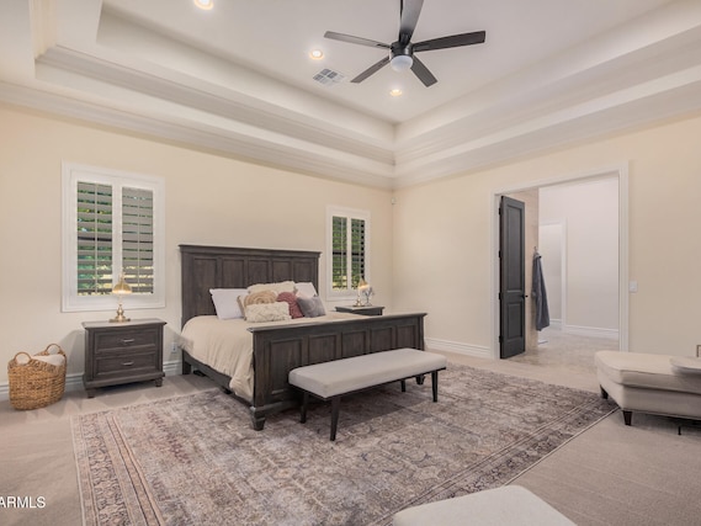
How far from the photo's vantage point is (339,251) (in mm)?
6524

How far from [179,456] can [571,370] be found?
4.70 metres

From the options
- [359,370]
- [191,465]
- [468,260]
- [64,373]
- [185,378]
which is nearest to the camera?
[191,465]

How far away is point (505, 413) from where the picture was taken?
338 cm

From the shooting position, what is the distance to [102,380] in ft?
12.7

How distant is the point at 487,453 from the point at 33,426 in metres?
3.51

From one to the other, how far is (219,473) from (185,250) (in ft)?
10.3

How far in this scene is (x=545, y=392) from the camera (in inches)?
157

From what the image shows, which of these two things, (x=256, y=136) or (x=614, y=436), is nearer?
(x=614, y=436)

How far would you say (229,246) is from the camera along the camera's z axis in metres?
5.21

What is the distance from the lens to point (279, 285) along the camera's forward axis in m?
5.14

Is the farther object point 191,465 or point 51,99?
point 51,99

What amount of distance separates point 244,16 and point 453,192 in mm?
3916

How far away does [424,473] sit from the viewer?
2.36m

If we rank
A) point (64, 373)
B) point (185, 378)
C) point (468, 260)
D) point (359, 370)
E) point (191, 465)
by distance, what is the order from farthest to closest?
point (468, 260) > point (185, 378) > point (64, 373) > point (359, 370) > point (191, 465)

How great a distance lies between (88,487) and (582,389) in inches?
173

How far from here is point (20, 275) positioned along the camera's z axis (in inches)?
153

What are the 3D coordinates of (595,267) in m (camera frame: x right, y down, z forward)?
(4.94, 0.10, 7.71)

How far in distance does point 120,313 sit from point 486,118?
16.8 ft

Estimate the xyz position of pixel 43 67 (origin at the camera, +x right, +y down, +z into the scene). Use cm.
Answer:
(-297, -189, 373)

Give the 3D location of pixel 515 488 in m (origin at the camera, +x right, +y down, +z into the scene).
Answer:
(0.59, 0.81, 1.38)

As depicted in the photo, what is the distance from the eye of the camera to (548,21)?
369cm
